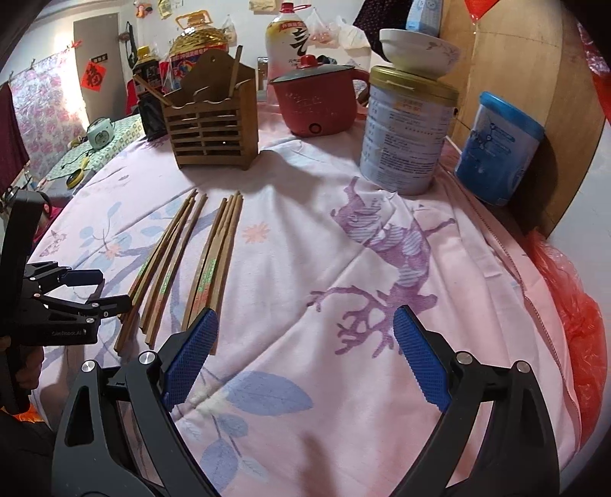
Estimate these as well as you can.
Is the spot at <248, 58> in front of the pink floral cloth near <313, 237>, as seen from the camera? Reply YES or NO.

NO

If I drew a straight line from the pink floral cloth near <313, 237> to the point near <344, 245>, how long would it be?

~3.4 centimetres

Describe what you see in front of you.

I see a table covered with a pale pink cloth printed with leaves and branches, with several chopsticks laid out on the left side. Behind them are a slatted wooden holder, a red pot, two tins and a white bowl resting on one of the tins. My gripper's jaws are at the bottom, and another gripper is visible at the left edge.

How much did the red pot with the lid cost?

I can't tell what the red pot cost from this photo.

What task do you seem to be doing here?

Sorting or picking up chopsticks.

